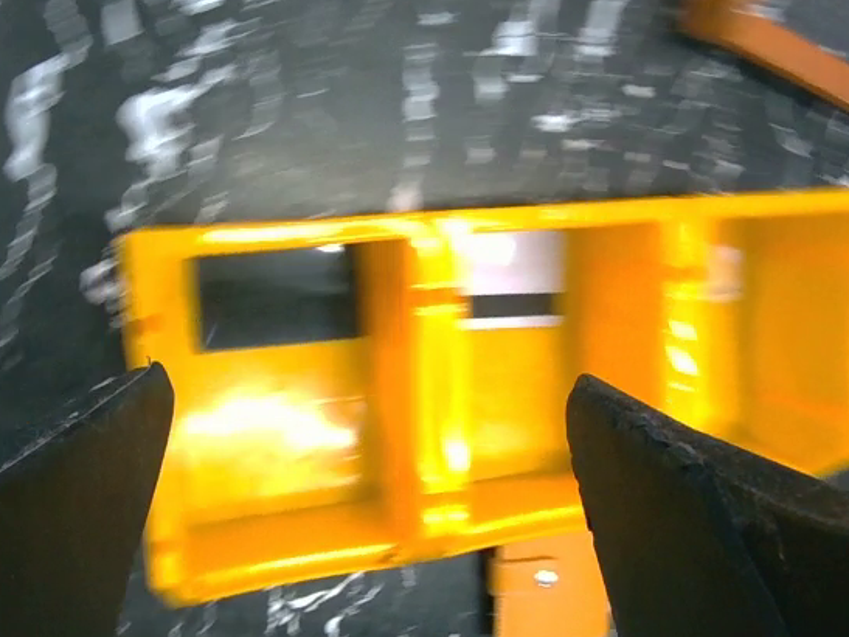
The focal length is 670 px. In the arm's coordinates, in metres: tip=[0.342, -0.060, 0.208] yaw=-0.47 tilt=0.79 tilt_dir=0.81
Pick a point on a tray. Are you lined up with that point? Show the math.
Tray: at (289, 532)
Going straight down, the gripper lands at: (262, 289)
Offset right in the picture ≈ 0.007 m
Offset up in the picture ≈ -0.118 m
Picture right, in the arm's axes = (cos(yaw), sin(yaw)) = (cos(-0.47), sin(-0.47)) = (0.892, -0.453)
Picture up, in the arm's axes = (-sin(yaw), cos(yaw)) = (0.453, 0.892)
Move = offset right × picture right + offset up × picture up = 0.007 × (0.892, -0.453) + (-0.118) × (0.453, 0.892) = (-0.047, -0.108) m
New position = tip + move = (0.342, -0.060) + (-0.047, -0.108) = (0.295, -0.168) m
Length of the move = √((-0.047)² + (-0.108)²) = 0.118 m
Lined up (within 0.02 m)? 0.118 ≥ 0.02, so no
